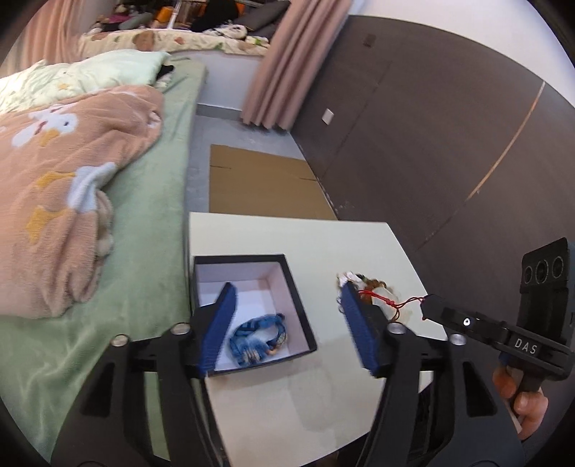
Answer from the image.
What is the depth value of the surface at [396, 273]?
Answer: about 40.7cm
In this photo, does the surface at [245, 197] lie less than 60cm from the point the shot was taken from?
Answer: no
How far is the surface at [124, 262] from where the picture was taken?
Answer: about 22.2cm
